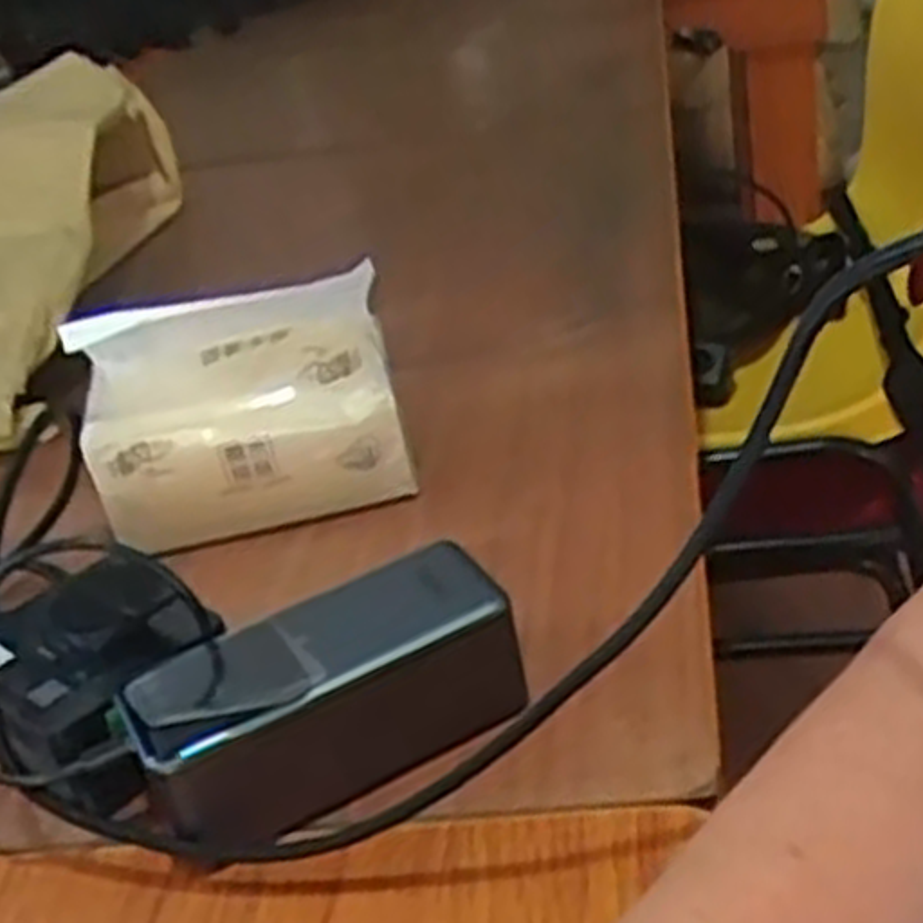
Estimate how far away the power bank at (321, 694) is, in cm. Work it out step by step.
Edge pixels: (146, 782), (514, 623)
Actual size: about 14.0 cm
Size in pixels = sqrt((514 - 146)^2 + (782 - 623)^2) = 401 px
Focal length: about 1310 px
Depth = focal length * actual size / size in pixels = 1310 * 14.0 / 401 = 45.7 cm
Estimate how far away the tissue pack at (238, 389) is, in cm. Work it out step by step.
Edge pixels: (80, 443), (390, 380)
Actual size: about 14.1 cm
Size in pixels = sqrt((390 - 80)^2 + (443 - 380)^2) = 316 px
Depth = focal length * actual size / size in pixels = 1310 * 14.1 / 316 = 58.5 cm
